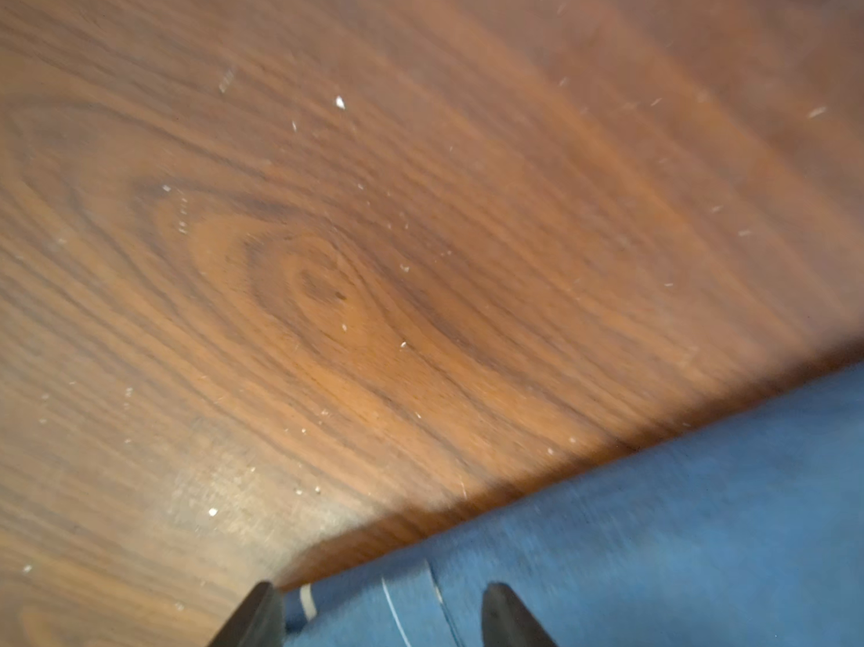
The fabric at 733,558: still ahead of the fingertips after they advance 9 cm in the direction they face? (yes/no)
no
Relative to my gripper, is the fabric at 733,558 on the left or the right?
right
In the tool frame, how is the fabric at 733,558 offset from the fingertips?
right 14.4 cm, down 5.1 cm, forward 4.2 cm
